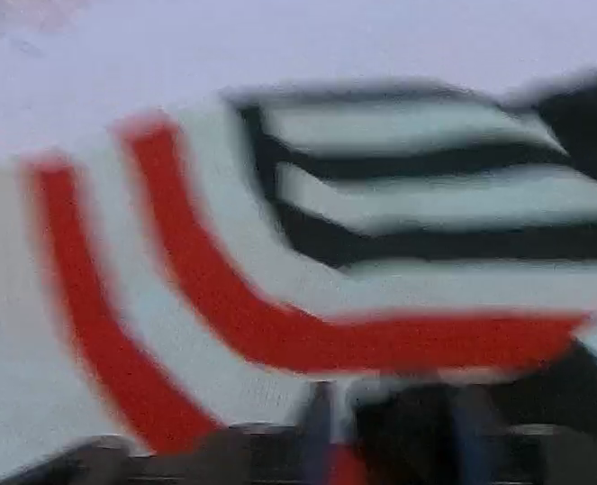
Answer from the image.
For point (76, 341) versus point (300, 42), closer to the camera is point (76, 341).
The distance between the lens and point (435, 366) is 6.6 inches.
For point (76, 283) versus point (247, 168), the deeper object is point (247, 168).
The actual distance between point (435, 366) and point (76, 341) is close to 3.9 inches.
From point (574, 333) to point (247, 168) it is 4.8 inches.
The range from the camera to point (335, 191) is 8.5 inches.
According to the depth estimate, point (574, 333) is 6.8 inches from the camera.
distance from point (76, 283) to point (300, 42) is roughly 6.2 inches
